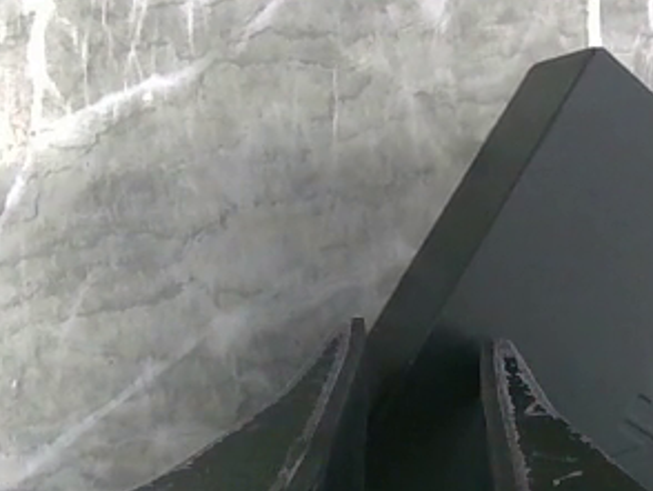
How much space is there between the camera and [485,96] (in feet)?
0.572

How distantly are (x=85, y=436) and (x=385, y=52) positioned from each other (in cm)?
8.8

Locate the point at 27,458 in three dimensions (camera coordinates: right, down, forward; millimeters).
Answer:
(-49, 36, 155)

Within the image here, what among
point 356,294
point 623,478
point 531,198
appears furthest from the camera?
point 356,294

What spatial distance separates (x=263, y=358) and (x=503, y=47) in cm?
7.8

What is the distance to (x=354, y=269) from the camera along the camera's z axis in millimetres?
169

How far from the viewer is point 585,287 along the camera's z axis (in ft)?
0.500

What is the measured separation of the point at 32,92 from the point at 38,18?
12mm

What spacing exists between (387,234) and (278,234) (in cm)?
2.1

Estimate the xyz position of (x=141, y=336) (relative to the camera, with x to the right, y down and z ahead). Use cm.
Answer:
(-3.2, 1.6, 15.9)

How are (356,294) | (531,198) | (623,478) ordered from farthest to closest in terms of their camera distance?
(356,294) → (531,198) → (623,478)

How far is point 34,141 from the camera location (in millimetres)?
153

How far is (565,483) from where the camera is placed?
0.083 meters

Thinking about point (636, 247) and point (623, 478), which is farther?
point (636, 247)

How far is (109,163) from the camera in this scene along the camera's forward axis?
0.156 m

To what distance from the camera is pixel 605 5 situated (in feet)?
0.594

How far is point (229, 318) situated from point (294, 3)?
59mm

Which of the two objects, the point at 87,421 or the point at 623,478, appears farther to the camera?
the point at 87,421

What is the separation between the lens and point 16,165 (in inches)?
6.00

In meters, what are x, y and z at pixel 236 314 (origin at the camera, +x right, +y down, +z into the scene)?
(-0.016, 0.013, 0.163)

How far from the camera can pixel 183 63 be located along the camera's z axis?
15.9 cm
